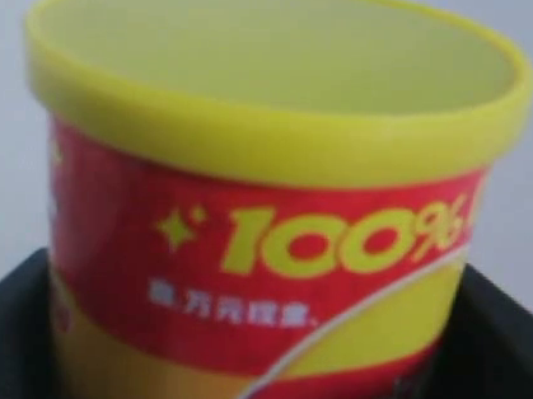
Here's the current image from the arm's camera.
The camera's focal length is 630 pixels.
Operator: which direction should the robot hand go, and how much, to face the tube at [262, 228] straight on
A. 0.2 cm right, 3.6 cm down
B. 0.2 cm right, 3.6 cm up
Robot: B.
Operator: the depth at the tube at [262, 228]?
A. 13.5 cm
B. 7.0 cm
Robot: B.
